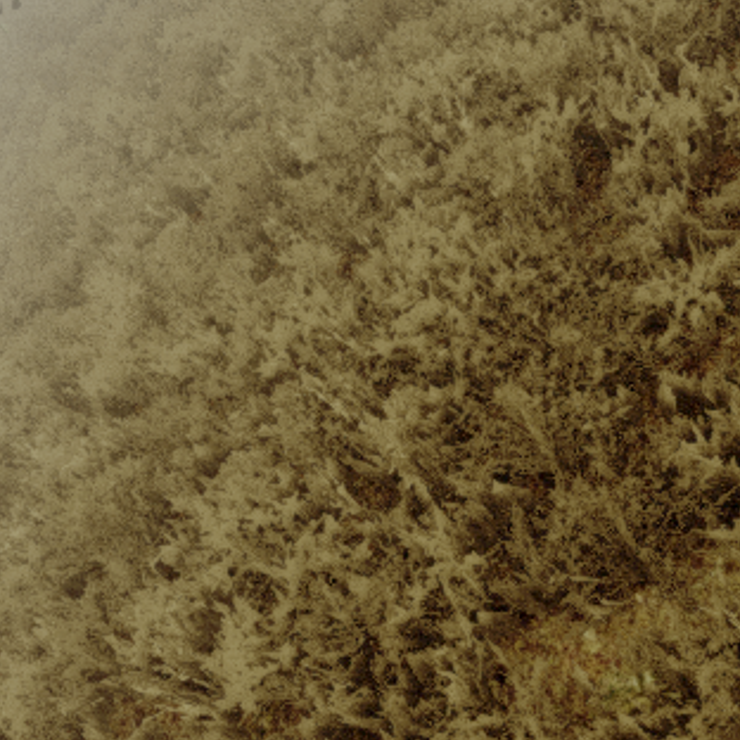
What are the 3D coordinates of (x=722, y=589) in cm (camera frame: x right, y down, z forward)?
(130, 82, 303)

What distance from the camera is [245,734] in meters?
3.76

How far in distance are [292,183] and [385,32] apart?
80.2 inches

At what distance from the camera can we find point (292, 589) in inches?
139

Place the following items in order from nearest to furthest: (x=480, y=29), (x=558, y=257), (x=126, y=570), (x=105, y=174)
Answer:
(x=558, y=257), (x=126, y=570), (x=480, y=29), (x=105, y=174)

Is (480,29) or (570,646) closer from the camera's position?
(570,646)

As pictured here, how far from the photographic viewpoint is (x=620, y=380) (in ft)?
11.7

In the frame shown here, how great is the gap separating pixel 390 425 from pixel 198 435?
4.65 feet

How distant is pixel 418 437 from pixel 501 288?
902mm

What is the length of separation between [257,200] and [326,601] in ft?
12.1

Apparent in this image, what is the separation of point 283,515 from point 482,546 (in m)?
1.10

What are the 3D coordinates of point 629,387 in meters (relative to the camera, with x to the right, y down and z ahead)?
(1.15, 0.08, 3.59)

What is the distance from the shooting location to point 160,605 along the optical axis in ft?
13.5

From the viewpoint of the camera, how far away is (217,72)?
8.20 metres

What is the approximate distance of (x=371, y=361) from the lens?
15.7 ft

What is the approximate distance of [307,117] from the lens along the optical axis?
6238 mm

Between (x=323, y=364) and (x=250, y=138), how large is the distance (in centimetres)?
236

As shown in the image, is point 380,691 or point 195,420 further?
point 195,420

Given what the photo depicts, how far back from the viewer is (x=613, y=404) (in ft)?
11.3

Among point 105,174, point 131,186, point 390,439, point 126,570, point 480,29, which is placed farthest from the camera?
point 105,174

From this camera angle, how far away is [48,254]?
7.52 meters

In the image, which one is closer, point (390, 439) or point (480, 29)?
point (390, 439)

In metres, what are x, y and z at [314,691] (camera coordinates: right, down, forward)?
(-0.27, 1.46, 3.44)
